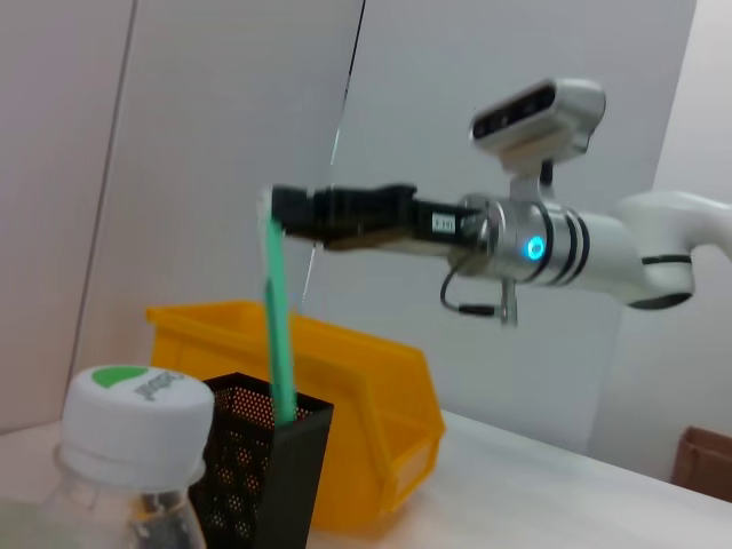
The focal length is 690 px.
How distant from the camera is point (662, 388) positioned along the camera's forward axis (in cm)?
263.0

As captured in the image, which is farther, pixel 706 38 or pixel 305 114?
pixel 706 38

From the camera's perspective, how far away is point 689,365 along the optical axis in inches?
102.52

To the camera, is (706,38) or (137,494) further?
(706,38)

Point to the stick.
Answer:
[276,320]

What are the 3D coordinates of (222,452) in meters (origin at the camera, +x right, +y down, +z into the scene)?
(-0.071, 0.092, 0.367)

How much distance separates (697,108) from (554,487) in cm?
224.9

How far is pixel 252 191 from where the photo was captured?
78.5cm

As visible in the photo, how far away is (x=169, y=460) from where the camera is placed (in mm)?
152

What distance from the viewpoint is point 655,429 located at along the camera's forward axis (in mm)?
2638

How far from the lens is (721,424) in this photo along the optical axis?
2.58 m

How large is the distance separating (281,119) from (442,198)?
0.24 meters

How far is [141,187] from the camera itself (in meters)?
0.61

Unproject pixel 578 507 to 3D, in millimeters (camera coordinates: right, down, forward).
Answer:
(202, 212, 648)

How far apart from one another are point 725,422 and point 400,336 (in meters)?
2.13

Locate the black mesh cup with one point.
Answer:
(262, 470)

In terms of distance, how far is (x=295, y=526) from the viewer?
1.326 feet

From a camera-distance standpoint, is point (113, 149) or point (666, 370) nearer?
point (113, 149)

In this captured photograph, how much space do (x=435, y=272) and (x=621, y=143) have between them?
0.28 metres
